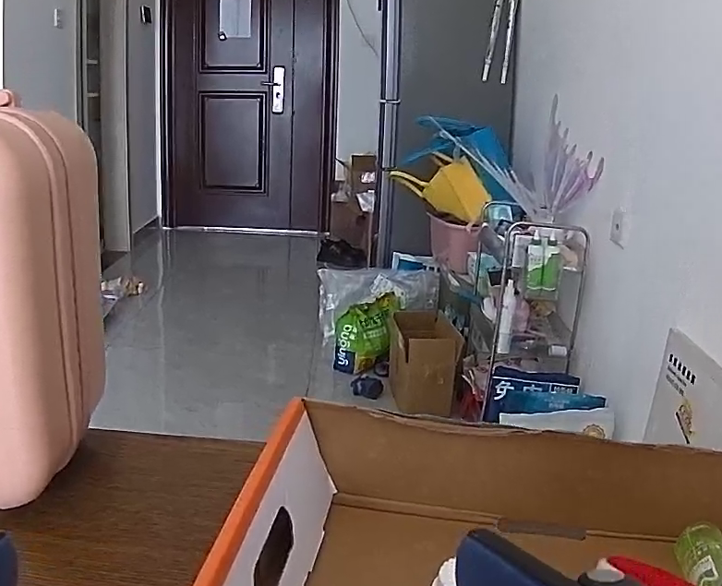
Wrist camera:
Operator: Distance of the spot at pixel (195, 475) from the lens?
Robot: roughly 1.4 feet
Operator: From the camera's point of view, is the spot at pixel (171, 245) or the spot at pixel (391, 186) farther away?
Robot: the spot at pixel (171, 245)
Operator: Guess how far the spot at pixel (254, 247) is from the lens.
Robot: roughly 13.8 feet
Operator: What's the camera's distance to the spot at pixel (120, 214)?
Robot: roughly 12.5 feet
